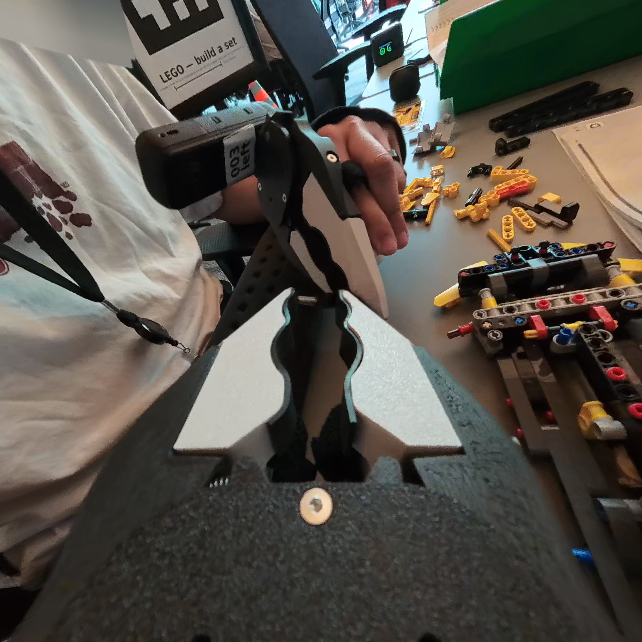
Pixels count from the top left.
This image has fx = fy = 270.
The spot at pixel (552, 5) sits 29 cm from the camera.
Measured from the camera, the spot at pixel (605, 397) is 12 cm away.
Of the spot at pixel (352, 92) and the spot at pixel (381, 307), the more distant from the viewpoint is the spot at pixel (352, 92).
